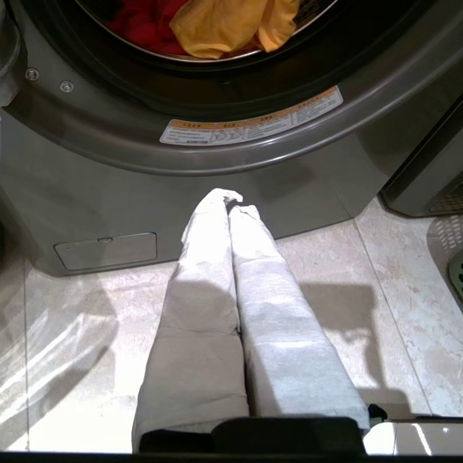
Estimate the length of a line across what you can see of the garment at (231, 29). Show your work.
Real size ≈ 14.5 cm
Edges: (172, 29), (294, 29)
Apparent size = 294 − 172 = 122 px
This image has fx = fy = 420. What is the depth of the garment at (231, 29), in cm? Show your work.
Distance = focal length × real size / apparent size = 420 × 14.5 / 122 = 49.9 cm
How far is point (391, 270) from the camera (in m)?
0.768
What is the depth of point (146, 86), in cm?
42.1
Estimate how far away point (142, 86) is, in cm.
41.6
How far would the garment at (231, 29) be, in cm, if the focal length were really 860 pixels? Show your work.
Distance = focal length × real size / apparent size = 860 × 14.5 / 122 = 102.2 cm
